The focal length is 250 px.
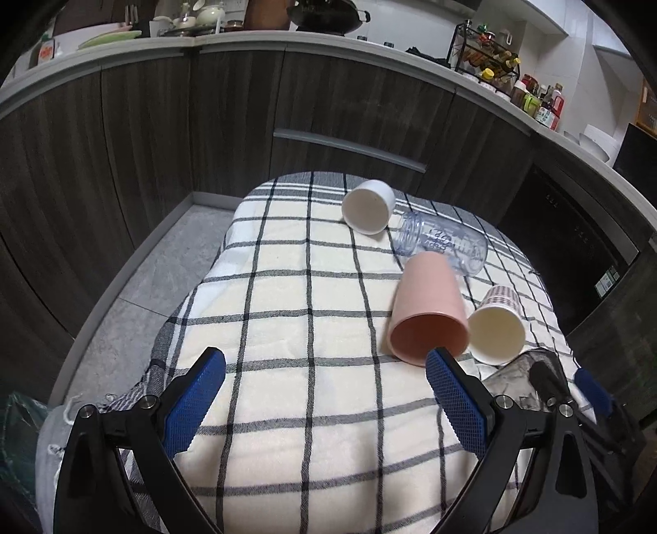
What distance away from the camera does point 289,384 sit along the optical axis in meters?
0.193

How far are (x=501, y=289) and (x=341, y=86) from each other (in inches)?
31.65

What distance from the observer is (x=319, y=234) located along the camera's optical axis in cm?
33.2

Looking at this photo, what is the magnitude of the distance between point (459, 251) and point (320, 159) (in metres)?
0.753

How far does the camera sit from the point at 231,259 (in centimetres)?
27.5

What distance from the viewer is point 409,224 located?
0.300m

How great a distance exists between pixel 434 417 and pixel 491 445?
171 mm

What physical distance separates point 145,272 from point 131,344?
317mm

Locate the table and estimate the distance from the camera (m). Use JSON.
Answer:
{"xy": [230, 263], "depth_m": 0.270}

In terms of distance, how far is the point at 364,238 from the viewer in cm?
34.9

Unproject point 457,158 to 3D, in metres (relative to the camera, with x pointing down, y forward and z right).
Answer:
(-0.459, 0.788, 0.503)

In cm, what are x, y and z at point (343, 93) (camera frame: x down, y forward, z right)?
(-63.7, 69.3, 6.2)

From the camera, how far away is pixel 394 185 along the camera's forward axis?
36.33 inches

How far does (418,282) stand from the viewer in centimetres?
22.0

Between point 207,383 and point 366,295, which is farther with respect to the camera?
point 366,295

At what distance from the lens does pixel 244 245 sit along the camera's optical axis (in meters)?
0.293

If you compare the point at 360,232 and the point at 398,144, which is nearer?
the point at 360,232

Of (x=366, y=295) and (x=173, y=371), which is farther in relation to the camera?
(x=366, y=295)
